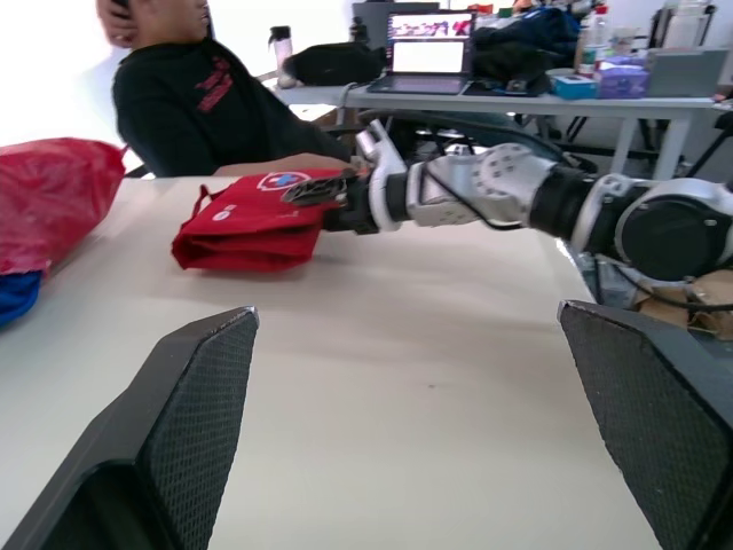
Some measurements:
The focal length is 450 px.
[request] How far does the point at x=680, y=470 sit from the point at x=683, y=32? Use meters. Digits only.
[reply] 1.688
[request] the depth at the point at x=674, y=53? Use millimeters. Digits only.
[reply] 1250
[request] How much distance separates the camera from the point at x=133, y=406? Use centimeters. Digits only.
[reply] 6.2
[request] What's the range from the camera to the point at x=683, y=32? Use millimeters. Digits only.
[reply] 1300
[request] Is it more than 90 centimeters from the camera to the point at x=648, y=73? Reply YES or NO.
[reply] YES
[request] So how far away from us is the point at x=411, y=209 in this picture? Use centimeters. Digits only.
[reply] 40.0
